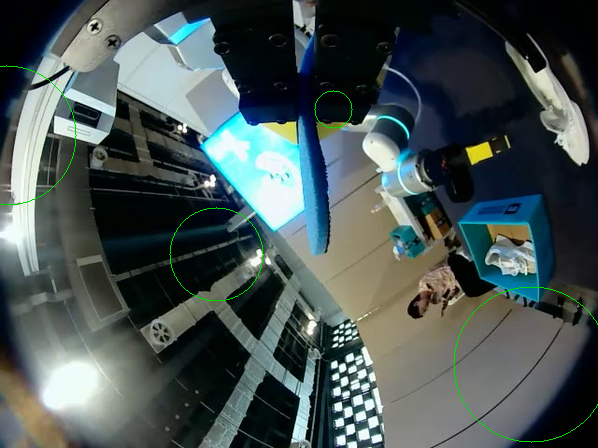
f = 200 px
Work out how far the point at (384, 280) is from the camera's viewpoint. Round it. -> 2.4 m
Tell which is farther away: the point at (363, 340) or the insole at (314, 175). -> the point at (363, 340)
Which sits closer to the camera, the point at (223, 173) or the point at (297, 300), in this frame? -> the point at (223, 173)
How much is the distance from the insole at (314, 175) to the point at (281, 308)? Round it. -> 6.6 m
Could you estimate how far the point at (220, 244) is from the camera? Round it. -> 5.8 m
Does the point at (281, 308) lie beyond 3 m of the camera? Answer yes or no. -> yes
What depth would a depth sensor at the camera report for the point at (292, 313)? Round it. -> 6.3 m
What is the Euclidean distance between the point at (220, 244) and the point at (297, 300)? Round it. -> 3.5 m
